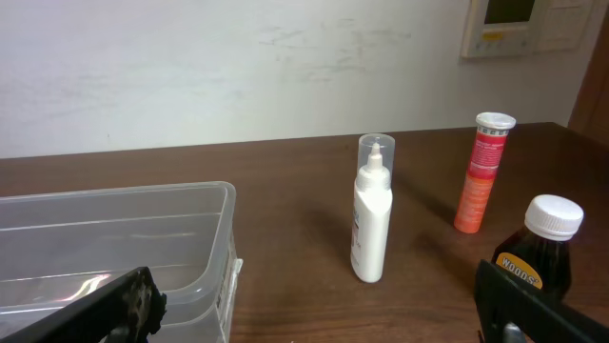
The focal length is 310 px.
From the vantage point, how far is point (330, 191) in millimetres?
442

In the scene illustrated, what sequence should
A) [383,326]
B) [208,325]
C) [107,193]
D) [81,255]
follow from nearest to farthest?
1. [208,325]
2. [383,326]
3. [107,193]
4. [81,255]

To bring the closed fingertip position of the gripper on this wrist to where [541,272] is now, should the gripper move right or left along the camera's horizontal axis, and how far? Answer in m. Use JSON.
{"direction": "right", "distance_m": 0.176}

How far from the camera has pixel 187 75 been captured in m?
0.558

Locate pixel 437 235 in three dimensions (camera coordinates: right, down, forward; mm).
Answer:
(156, 75, 354)

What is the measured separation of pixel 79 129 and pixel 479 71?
769mm

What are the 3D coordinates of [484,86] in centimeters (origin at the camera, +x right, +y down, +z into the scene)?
(35.5, -16.3, 59.4)

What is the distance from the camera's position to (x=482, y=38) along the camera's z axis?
0.540 meters

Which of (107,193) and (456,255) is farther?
(456,255)

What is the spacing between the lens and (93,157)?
58.0cm

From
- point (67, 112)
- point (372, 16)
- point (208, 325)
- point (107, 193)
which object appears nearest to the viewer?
point (208, 325)

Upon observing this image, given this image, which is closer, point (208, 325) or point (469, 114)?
point (208, 325)

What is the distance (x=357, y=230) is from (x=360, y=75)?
38.0 centimetres

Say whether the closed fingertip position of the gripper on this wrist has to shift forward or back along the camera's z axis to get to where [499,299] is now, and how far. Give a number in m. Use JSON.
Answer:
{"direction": "back", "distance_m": 0.018}

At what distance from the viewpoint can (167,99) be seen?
575 mm

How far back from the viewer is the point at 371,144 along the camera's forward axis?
0.260m

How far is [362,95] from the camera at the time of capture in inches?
23.37

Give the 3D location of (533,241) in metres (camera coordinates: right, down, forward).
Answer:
(0.170, 0.052, 0.225)

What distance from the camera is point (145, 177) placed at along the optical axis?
50.4 cm

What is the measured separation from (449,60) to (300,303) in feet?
1.676

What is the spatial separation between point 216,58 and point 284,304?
43.9cm

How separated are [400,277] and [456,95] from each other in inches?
17.30

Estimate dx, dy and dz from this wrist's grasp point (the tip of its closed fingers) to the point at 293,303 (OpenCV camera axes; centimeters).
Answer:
(-0.7, 8.8, 19.0)

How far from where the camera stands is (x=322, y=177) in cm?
47.8

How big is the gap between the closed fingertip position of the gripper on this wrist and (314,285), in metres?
0.222

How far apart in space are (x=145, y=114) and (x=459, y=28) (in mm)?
595

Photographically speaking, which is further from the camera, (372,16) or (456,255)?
(372,16)
